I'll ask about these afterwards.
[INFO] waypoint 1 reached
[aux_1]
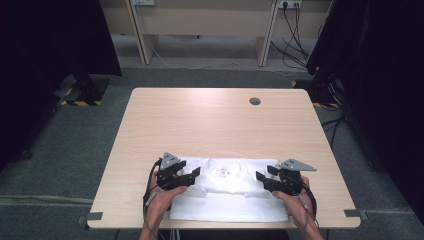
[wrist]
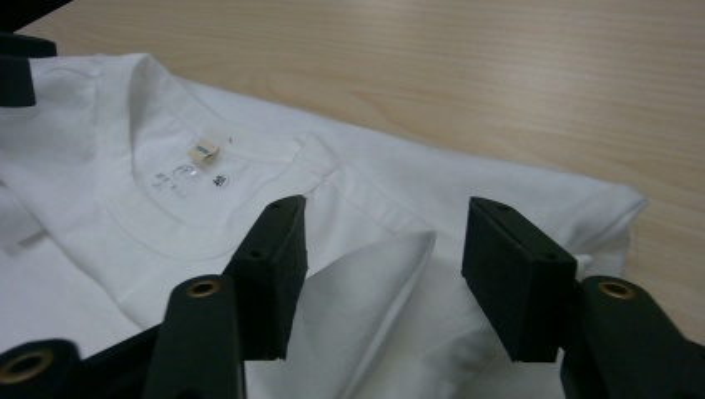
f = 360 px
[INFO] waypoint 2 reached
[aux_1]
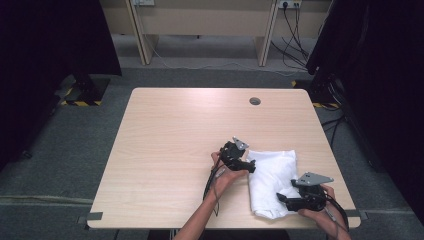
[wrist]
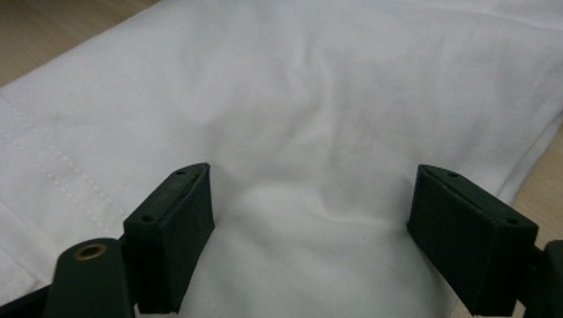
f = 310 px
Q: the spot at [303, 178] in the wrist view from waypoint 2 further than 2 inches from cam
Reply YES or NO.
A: YES
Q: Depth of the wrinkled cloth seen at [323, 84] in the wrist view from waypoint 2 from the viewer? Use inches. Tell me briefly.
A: Estimated at 5.5 inches.
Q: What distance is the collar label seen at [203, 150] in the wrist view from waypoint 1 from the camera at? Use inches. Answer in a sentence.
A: The collar label seen at [203, 150] in the wrist view from waypoint 1 sits about 8.0 inches away.
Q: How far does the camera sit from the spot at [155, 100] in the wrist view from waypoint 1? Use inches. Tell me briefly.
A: 9.0 inches or so.
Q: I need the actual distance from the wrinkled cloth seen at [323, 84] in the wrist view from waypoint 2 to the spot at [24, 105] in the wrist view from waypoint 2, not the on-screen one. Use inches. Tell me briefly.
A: Close to 5.1 inches.
